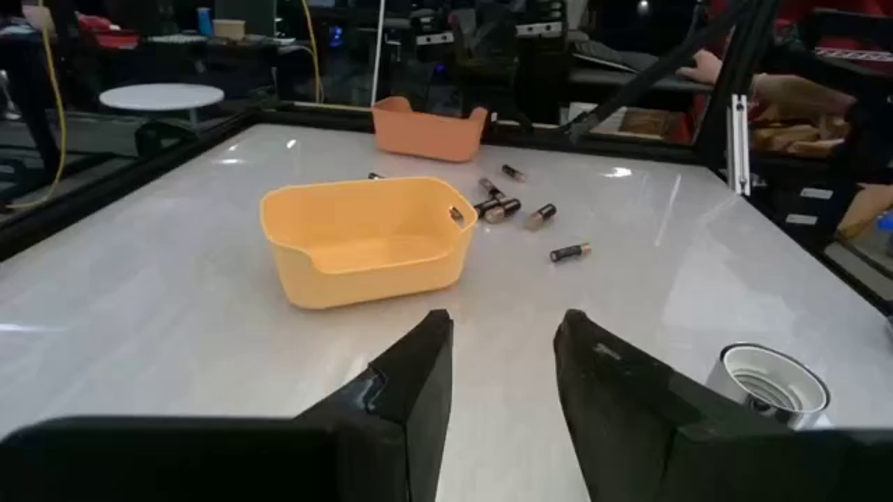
Input: width check, the yellow bin vs 2 inches: is it wider
a. Yes
b. No
Output: a
